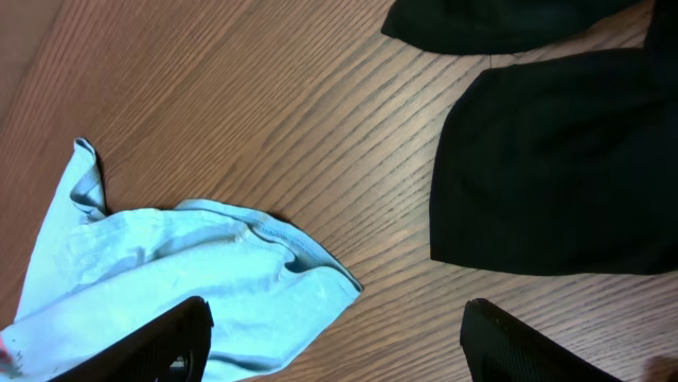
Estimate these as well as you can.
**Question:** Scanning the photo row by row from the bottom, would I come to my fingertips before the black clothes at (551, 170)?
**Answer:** Yes

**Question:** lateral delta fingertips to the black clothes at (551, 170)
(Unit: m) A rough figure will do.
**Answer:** Right 0.11 m

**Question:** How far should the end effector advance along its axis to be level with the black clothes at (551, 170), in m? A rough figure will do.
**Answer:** 0.09 m

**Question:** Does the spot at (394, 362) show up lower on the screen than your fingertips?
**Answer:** Yes

